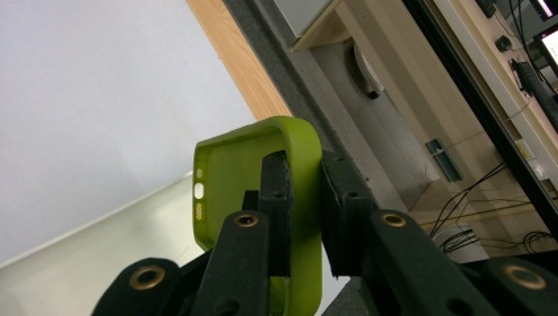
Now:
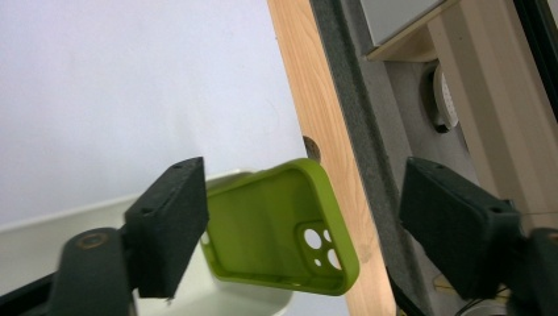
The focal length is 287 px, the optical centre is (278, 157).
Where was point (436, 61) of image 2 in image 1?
[351, 38]
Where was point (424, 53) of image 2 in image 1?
[340, 33]
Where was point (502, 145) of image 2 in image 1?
[419, 96]
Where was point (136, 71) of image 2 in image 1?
[126, 109]
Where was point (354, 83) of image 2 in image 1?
[288, 74]
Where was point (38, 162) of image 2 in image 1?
[83, 190]
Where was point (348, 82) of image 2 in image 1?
[282, 74]
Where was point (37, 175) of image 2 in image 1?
[85, 199]
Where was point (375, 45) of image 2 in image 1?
[297, 36]
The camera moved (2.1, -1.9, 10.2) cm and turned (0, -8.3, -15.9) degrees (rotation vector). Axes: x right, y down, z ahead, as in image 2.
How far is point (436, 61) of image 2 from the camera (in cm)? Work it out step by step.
Match in image 1: (351, 38)
Lens distortion: small
Without the rotation = (351, 38) rotated by (0, 8.3, 15.9) degrees = (429, 63)
Shift in x = 429 - 436 = -7 px, too small to triangulate
Estimated depth ≈ 180.9 cm
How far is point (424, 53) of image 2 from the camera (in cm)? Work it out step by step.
Match in image 1: (340, 33)
Lens distortion: small
Without the rotation = (340, 33) rotated by (0, 8.3, 15.9) degrees = (419, 55)
Shift in x = 419 - 424 = -5 px, too small to triangulate
Estimated depth ≈ 159.6 cm
